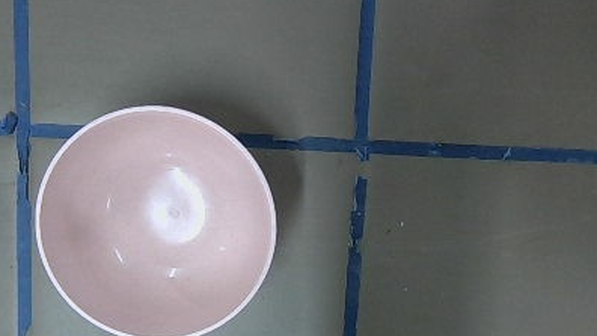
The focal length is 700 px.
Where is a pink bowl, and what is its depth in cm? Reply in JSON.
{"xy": [157, 216], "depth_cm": 49.6}
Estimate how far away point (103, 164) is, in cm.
46.8
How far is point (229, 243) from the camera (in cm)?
49.2
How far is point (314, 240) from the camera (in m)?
0.509
